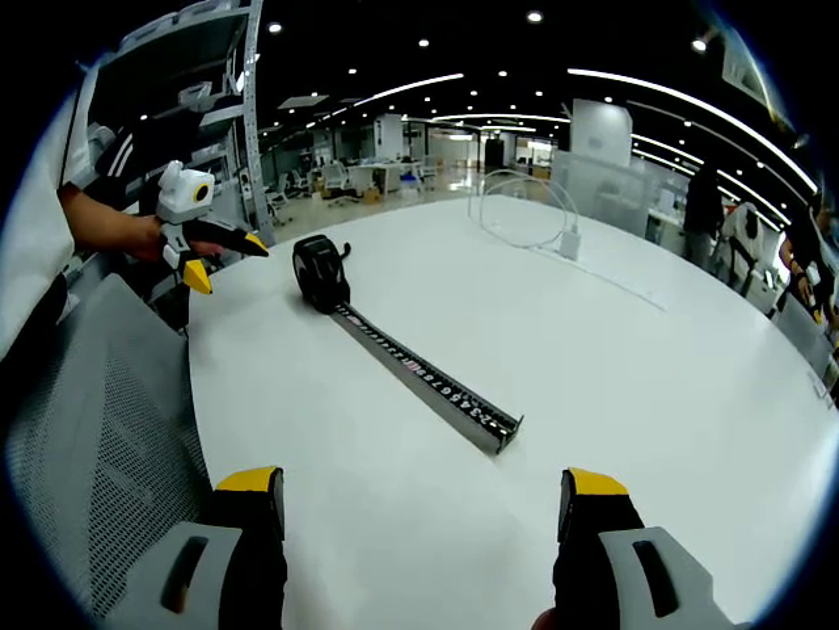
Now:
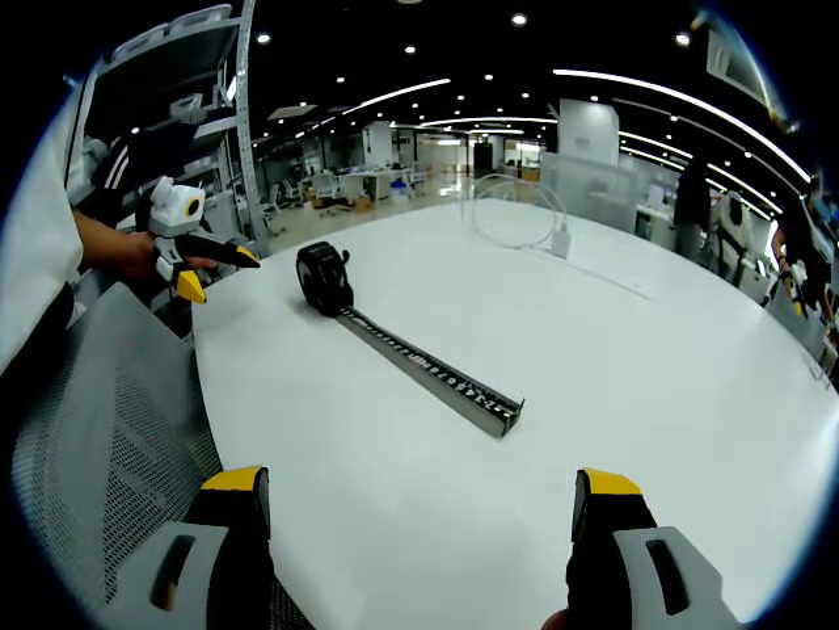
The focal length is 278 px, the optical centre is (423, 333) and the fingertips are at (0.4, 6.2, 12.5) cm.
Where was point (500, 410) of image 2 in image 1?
[496, 427]
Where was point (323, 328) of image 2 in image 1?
[317, 325]
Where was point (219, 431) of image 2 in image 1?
[206, 429]
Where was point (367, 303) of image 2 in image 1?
[364, 301]
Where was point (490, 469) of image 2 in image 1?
[484, 484]
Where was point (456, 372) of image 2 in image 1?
[452, 381]
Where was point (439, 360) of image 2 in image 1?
[435, 367]
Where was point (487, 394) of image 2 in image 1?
[483, 407]
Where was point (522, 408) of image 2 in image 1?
[520, 425]
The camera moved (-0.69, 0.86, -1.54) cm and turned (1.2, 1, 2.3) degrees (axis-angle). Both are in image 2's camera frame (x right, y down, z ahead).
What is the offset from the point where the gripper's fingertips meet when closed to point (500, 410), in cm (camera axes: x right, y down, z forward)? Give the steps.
In image 1: (496, 427)
Lens distortion: small
With the camera's turn undone = (496, 427) rotated by (-1.2, -1, -2.3) degrees = (495, 430)
Parallax in y = 430 − 410 = 20 px
Pixels from centre = 430 − 333 = 97 px
Depth = (focal length × move down − pixels from centre × move ahead) / parallax = (278 × 0.86 − 97 × (-1.54)) / 20 = (239.08 − (-149.38)) / 20 = 388.46 / 20 = 19.4 cm
Right of the camera ≈ 5.7 cm
Down from the camera ≈ 5.7 cm
From the fingertips = (right, down, depth) − fingertips = (5.7, 5.7, 19.4) − (0.4, 6.2, 12.5) = (5.3, -0.5, 6.9) cm
If I closed now, would that point be between the fingertips? no
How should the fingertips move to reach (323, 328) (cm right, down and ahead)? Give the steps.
In image 1: (317, 325)
Lens distortion: small
With the camera's turn undone = (317, 325) rotated by (-1.2, -1, -2.3) degrees = (311, 335)
Parallax in x = 311 − 323 = -12 px
Pixels from centre = 311 − 423 = -112 px
Depth = (focal length × move right − pixels from centre × move ahead) / parallax = (278 × (-0.69) − (-112) × (-1.54)) / (-12) = (-191.82 − 172.48) / (-12) = -364.3 / (-12) = 30.4 cm
Right of the camera ≈ -11.5 cm
Down from the camera ≈ -0.6 cm
From the fingertips = (right, down, depth) − fingertips = (-11.5, -0.6, 30.4) − (0.4, 6.2, 12.5) = (-11.9, -6.8, 17.9) cm
If I closed now, would that point be between the fingertips? no
